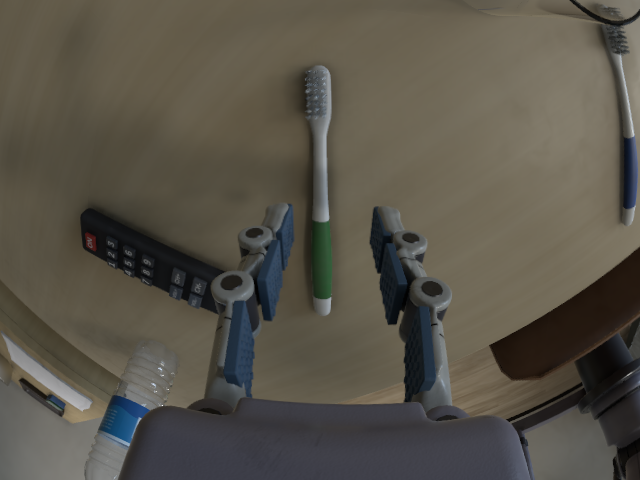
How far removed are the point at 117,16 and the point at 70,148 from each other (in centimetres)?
11.1

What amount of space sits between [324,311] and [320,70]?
178 mm

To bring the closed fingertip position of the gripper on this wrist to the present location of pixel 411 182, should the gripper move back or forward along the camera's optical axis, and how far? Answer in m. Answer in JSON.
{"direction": "forward", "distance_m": 0.037}

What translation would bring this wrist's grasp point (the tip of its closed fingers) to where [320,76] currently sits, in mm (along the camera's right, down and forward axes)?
(-6, -87, 0)

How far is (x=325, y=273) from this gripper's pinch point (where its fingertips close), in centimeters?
7.5

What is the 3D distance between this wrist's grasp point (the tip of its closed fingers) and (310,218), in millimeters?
61

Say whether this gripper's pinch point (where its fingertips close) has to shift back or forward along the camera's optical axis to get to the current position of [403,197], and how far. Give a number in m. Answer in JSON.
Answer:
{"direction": "forward", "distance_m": 0.044}

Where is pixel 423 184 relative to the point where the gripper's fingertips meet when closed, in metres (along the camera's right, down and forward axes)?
(0.060, -0.036, 0.038)

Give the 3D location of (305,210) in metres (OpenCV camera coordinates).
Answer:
(-0.010, -0.019, 0.194)

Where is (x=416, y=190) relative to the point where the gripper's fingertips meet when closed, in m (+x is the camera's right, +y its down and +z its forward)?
(0.056, -0.033, 0.040)

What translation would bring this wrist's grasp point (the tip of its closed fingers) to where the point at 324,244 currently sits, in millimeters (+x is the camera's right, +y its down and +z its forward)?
(-3, 2, 57)

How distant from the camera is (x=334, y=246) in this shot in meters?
0.210

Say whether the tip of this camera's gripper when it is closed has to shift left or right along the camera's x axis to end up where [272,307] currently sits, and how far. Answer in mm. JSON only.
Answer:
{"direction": "left", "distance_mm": 24}

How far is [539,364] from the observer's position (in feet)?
0.848

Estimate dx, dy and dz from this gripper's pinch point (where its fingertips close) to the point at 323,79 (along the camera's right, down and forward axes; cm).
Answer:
(-0.4, -8.0, -0.8)

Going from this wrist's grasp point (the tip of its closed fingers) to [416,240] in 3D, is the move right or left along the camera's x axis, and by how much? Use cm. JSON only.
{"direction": "right", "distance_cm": 3.4}

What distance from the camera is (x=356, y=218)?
0.641ft

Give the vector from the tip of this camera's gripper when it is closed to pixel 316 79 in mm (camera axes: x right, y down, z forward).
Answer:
(-8, -86, 1)

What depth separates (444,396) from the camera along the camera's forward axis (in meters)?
0.068

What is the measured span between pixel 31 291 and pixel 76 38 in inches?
15.39
